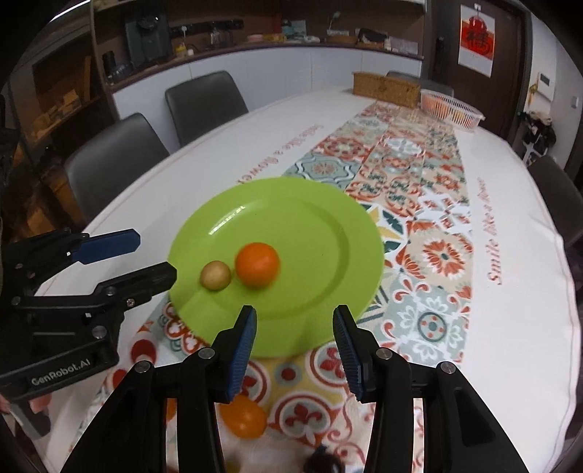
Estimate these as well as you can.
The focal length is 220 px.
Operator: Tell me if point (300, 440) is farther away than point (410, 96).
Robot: no
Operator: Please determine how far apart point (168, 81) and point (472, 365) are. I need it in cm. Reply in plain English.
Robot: Between point (168, 81) and point (472, 365), the distance is 120.5 centimeters.
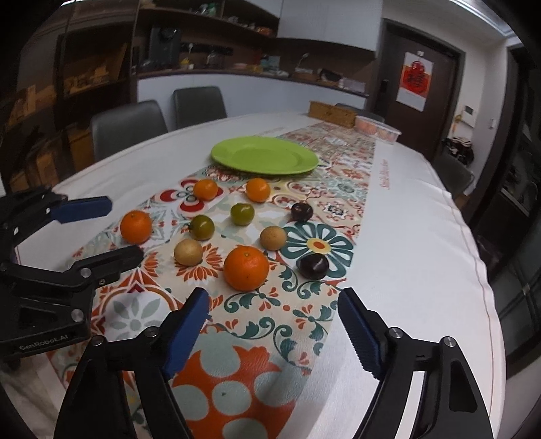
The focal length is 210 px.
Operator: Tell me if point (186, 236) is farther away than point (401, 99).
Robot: no
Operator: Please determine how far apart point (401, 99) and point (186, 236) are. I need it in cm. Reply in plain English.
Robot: Between point (401, 99) and point (186, 236), the distance is 255.8 centimeters.
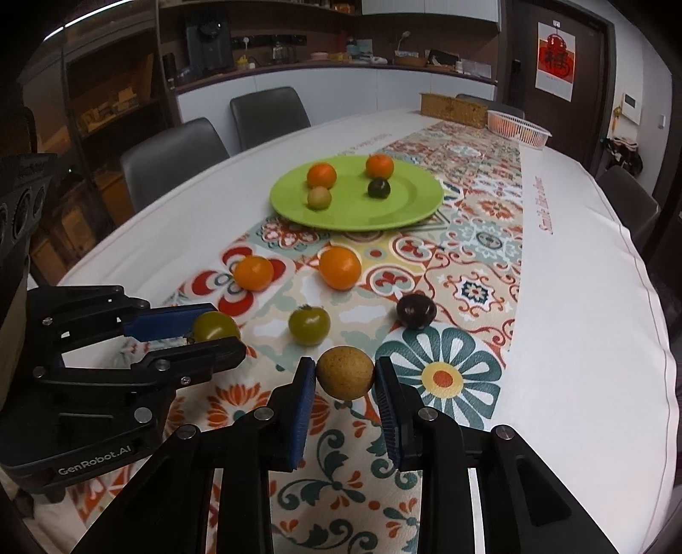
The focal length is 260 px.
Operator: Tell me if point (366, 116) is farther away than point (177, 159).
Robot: yes
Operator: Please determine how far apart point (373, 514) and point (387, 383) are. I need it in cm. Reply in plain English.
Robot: Between point (373, 514) and point (387, 383), the distance is 8.8 centimeters.
